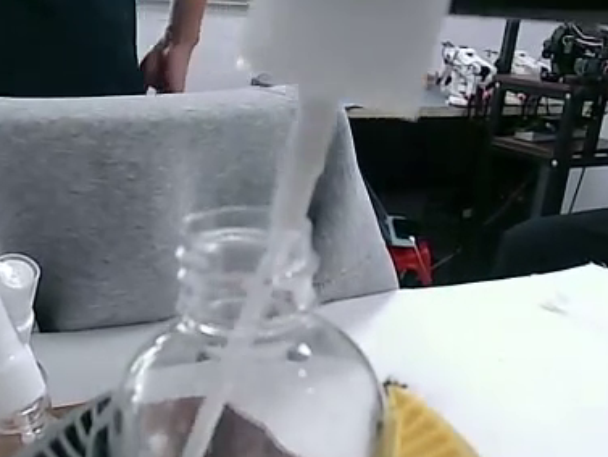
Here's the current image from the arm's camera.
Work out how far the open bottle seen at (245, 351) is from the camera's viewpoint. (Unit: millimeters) Its depth is about 103 millimeters.
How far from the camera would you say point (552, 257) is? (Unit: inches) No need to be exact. Point (552, 257) sits about 55 inches away.
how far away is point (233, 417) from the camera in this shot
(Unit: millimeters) Looks like 100 millimeters.
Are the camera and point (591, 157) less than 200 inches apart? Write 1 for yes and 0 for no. 1
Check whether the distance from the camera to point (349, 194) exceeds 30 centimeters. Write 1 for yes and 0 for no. 1
